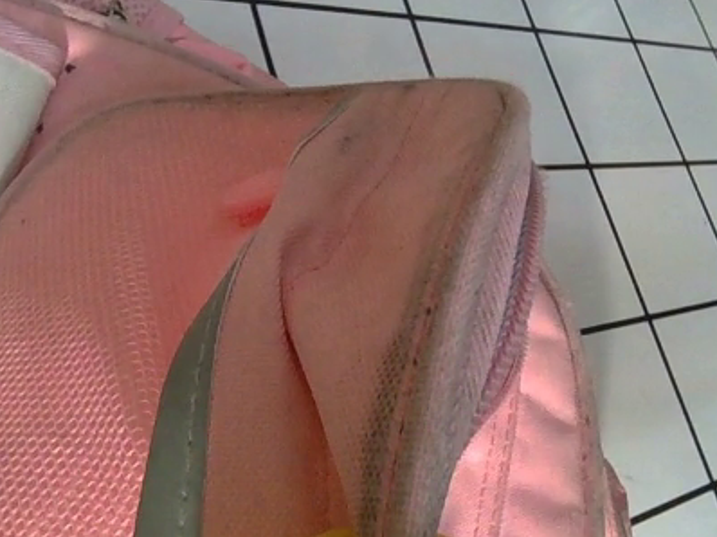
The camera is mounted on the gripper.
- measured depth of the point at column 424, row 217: 10.0 centimetres
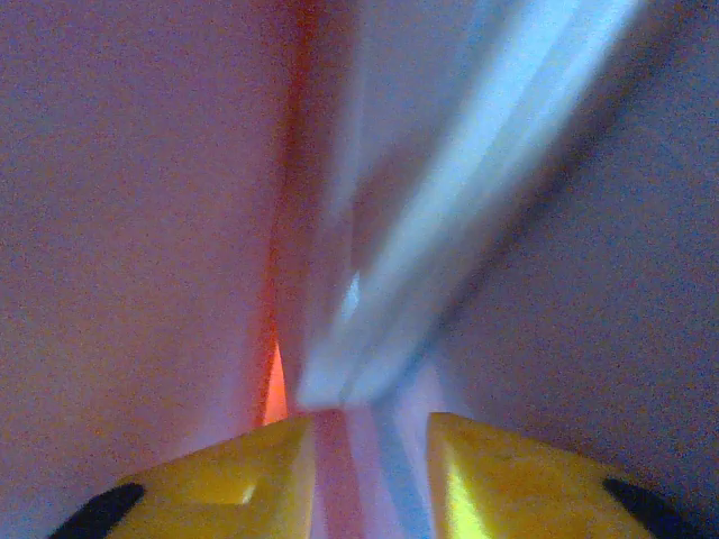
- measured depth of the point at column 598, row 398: 7.2 centimetres
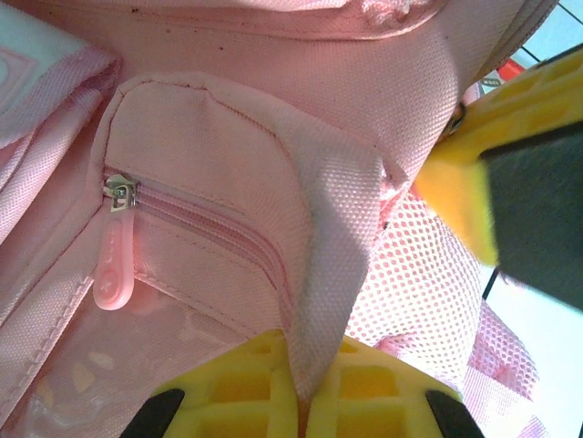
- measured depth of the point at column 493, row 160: 7.8 centimetres
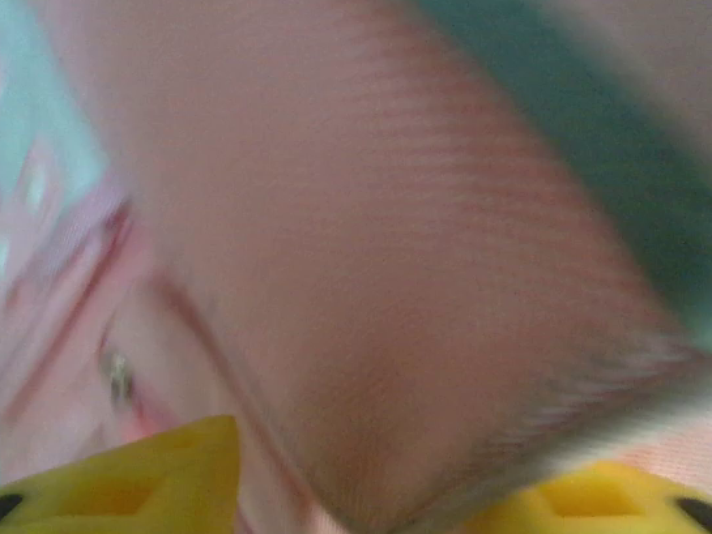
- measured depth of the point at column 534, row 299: 8.1 centimetres
